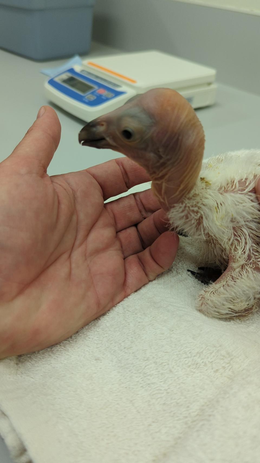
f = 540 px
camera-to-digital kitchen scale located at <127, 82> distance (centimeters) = 69.1
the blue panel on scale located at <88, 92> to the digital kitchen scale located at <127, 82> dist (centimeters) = 5.2
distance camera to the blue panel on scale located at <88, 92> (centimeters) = 69.9
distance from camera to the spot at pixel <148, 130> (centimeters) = 40.0
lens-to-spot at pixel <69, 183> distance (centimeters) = 48.8
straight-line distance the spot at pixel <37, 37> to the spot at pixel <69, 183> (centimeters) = 46.2
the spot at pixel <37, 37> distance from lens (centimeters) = 85.6
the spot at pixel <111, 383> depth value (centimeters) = 41.5
